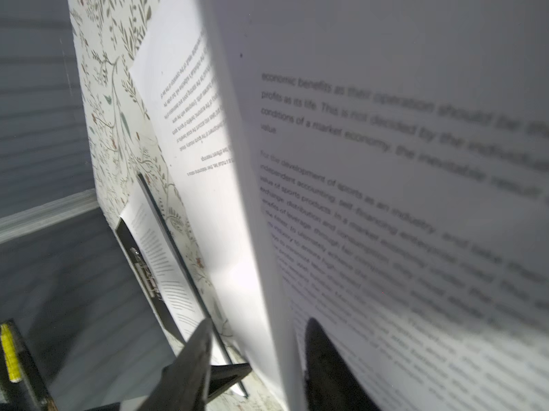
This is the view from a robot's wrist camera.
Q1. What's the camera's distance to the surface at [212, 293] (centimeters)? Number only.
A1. 25

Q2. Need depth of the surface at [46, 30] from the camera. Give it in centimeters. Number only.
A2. 28

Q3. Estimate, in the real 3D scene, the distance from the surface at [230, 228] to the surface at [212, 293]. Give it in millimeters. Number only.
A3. 120

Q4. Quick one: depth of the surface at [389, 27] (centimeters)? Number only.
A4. 6

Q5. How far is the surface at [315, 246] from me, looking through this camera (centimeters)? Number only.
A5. 12

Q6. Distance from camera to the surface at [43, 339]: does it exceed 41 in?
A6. no

